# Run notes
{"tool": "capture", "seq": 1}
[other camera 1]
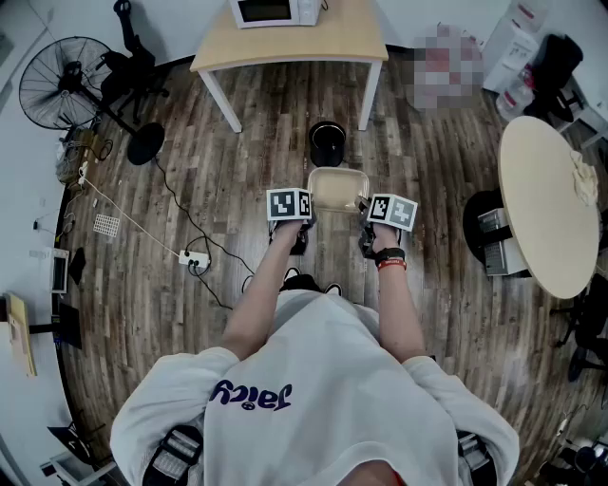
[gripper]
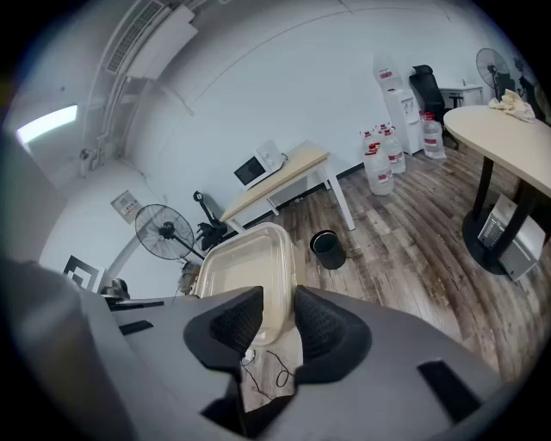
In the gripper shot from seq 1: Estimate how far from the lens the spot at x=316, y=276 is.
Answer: 3.7 ft.
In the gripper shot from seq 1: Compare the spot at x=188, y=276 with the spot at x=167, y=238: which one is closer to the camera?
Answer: The spot at x=167, y=238.
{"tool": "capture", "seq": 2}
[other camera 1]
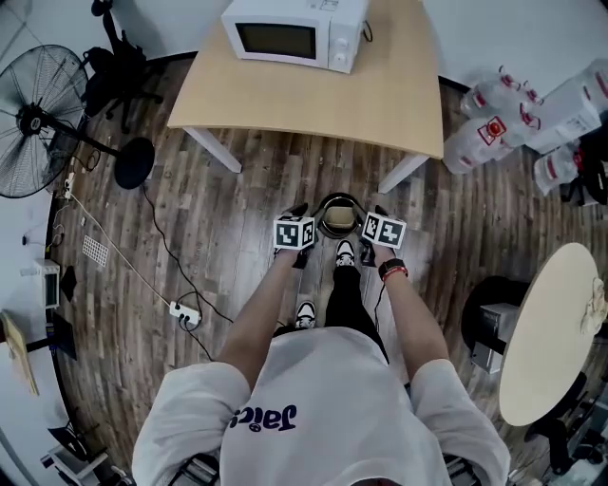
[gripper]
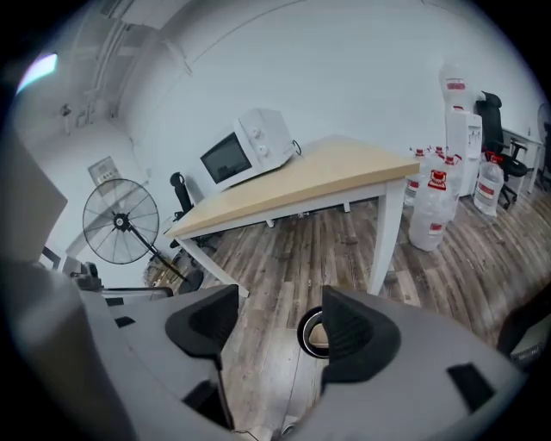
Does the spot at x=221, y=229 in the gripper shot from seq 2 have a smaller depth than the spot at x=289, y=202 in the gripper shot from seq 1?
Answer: Yes.
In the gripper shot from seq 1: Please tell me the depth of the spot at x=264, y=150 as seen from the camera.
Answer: 3.3 ft.
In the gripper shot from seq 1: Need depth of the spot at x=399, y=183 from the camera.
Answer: 3.9 ft.
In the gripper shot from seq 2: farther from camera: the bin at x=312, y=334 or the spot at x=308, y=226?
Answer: The spot at x=308, y=226.
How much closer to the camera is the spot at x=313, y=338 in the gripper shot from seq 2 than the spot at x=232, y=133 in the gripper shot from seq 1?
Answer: 3.7 ft.
